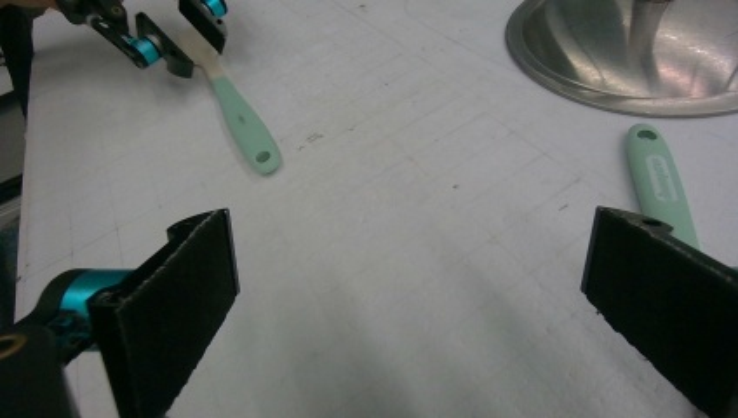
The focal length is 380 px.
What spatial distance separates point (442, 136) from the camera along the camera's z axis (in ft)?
0.622

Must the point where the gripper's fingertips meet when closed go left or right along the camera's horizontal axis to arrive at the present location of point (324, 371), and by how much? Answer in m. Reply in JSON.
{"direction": "left", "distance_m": 0.024}

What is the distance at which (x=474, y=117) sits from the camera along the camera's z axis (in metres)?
0.194

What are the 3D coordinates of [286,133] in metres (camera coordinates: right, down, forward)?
(-0.047, -0.042, 0.214)

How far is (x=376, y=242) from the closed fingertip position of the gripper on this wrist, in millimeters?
47

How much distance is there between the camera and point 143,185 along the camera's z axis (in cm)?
21.0

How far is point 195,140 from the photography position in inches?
8.91

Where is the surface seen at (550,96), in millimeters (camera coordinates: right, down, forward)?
(93, -57, 193)

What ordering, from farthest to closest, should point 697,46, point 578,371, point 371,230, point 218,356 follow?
point 697,46 → point 371,230 → point 218,356 → point 578,371

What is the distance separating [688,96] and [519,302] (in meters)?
0.131

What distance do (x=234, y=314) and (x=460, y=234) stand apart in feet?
0.316

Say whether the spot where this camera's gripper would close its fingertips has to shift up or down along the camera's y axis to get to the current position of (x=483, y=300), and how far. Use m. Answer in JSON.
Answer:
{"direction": "down", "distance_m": 0.026}

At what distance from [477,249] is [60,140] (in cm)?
28.1

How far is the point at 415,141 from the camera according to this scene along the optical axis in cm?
19.1

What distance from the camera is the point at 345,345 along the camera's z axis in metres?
0.135

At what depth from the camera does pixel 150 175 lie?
0.214m

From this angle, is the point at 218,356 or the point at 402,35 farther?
the point at 402,35

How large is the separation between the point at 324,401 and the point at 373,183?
9.5 cm

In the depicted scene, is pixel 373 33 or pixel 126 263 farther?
pixel 373 33

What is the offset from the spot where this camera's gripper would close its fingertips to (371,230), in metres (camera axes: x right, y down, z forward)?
(-0.008, 0.003, 0.051)

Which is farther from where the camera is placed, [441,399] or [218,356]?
[218,356]

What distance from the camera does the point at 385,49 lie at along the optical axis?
24.9 cm

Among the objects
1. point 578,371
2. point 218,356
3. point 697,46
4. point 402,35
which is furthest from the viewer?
point 402,35

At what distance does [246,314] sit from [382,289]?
0.055 metres

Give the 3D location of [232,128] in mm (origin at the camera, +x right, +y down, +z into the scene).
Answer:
(-80, -47, 222)

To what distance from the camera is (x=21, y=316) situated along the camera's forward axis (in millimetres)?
169

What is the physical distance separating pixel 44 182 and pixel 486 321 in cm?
26.3
